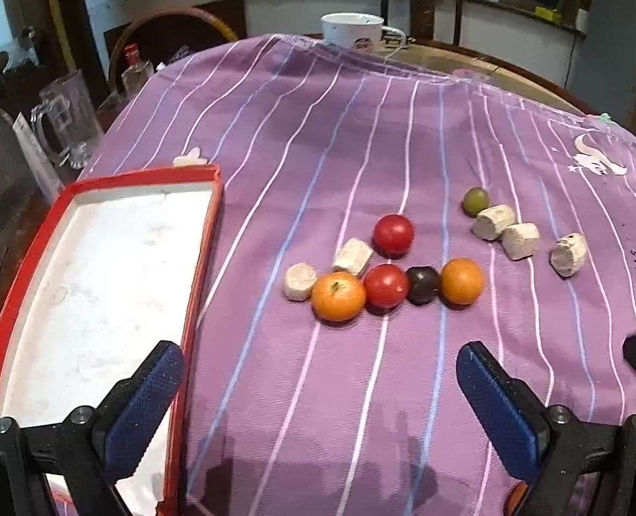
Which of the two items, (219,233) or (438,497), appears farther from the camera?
(219,233)

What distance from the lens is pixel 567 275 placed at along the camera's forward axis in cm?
23.4

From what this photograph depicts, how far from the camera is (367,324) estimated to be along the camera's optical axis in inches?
8.84

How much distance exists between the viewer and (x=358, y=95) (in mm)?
441

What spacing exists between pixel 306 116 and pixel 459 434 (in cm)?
37.0

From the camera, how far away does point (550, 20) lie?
1.022 metres

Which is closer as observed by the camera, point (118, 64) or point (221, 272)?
point (221, 272)

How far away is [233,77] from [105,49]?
62.92 inches

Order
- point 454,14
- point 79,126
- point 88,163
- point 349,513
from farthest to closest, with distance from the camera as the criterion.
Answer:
1. point 454,14
2. point 79,126
3. point 88,163
4. point 349,513

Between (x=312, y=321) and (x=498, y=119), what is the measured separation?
0.412m

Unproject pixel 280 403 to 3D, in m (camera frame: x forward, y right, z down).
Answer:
(0.192, -0.023, 0.091)

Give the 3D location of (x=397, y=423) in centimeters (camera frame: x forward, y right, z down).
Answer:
(18.1, 4.9, 10.3)

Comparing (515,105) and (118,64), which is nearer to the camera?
(515,105)

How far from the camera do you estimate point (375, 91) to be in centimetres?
44.8

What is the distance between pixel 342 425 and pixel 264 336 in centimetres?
8.0

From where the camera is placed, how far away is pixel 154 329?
22.1cm

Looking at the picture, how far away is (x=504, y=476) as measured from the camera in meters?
0.150

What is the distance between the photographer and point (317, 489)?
158 millimetres

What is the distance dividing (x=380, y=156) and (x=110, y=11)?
1814mm

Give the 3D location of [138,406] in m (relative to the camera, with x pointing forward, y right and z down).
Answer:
(0.076, -0.050, 0.042)

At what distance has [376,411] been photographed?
18.7 centimetres

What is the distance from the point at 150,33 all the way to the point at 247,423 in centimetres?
181.0

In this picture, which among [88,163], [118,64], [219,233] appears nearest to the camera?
[219,233]
